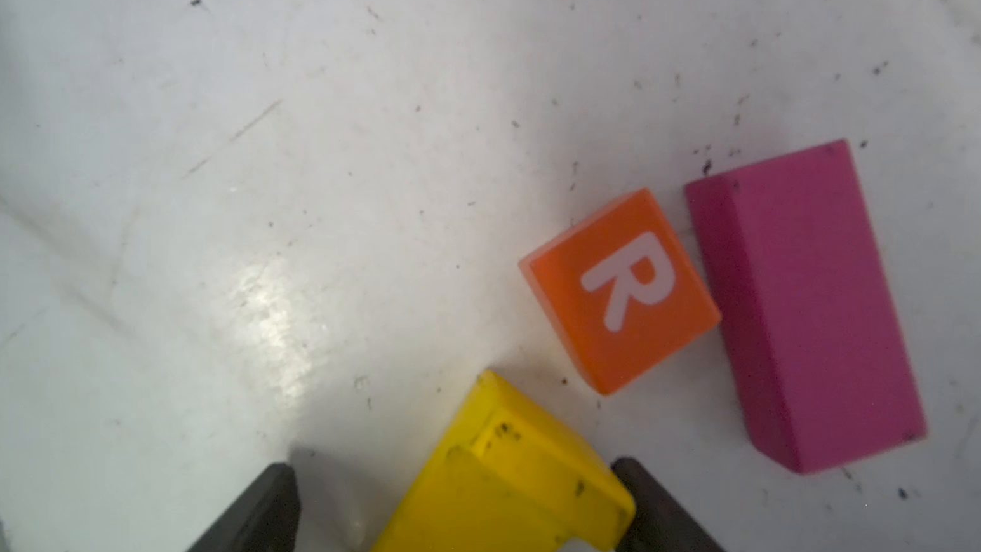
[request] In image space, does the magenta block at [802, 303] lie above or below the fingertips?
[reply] In the picture, the magenta block at [802, 303] is above the fingertips.
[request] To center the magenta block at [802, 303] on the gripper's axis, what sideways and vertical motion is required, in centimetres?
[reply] To face the magenta block at [802, 303] head-on, the hand should translate 7 cm to the right and 4 cm up.
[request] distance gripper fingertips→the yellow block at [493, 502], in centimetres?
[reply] The yellow block at [493, 502] lies roughly 2 cm from the fingertips.
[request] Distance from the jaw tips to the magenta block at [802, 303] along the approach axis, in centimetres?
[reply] Projected onto the approach axis, the distance from the fingertips to the magenta block at [802, 303] comes to 1 cm.
